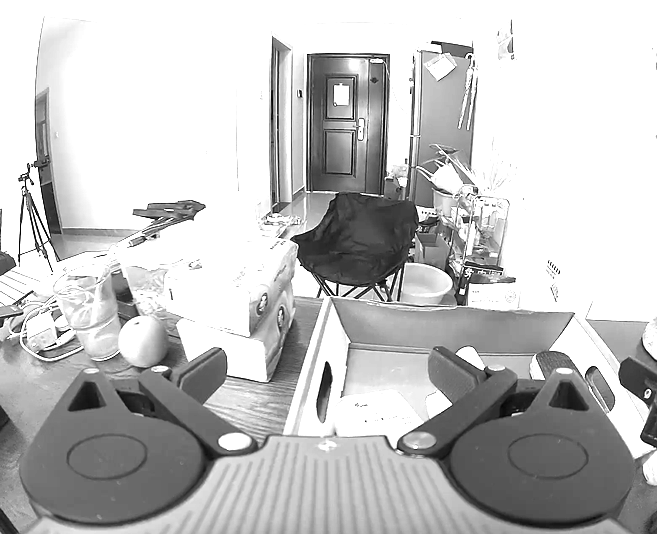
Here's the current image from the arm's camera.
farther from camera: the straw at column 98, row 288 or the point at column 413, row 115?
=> The point at column 413, row 115.
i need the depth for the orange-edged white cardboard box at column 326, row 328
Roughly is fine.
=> About 31 cm.
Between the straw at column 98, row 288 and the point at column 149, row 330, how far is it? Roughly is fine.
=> About 9 cm.
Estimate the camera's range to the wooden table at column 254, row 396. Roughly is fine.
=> About 30 cm.
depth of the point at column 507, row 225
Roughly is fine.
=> About 169 cm.
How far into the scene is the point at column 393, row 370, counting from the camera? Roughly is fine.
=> About 34 cm.
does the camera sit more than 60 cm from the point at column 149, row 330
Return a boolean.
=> False
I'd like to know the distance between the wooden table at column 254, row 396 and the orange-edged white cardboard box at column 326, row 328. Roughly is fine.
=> About 10 cm.
